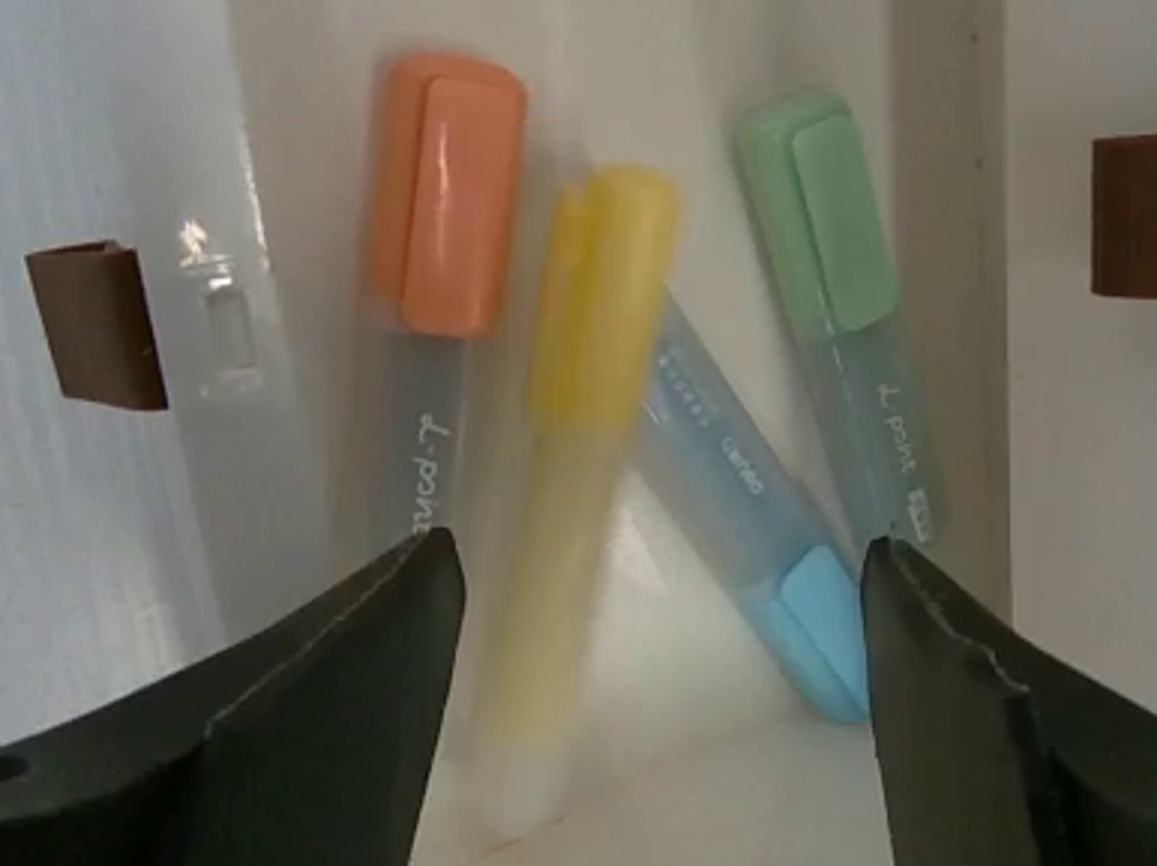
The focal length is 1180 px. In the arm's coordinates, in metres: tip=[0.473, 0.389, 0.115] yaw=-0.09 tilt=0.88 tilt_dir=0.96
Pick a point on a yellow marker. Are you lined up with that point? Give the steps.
Yellow marker: at (609, 247)
Where the gripper would land if lowered straight down: (439, 451)
Error right in the picture ≈ 0.020 m
Error up in the picture ≈ 0.039 m
Picture right, in the arm's axes = (cos(yaw), sin(yaw)) = (cos(-0.09), sin(-0.09)) = (0.996, -0.090)
Picture up, in the arm's axes = (-sin(yaw), cos(yaw)) = (0.090, 0.996)
Move = error right × picture right + error up × picture up = 0.020 × (0.996, -0.090) + 0.039 × (0.090, 0.996) = (0.023, 0.037) m
Goal = tip + move = (0.473, 0.389) + (0.023, 0.037) = (0.496, 0.426) m
Distance to move = √(0.023² + 0.037²) = 0.044 m
Lined up (within 0.02 m)? 0.044 ≥ 0.02, so no
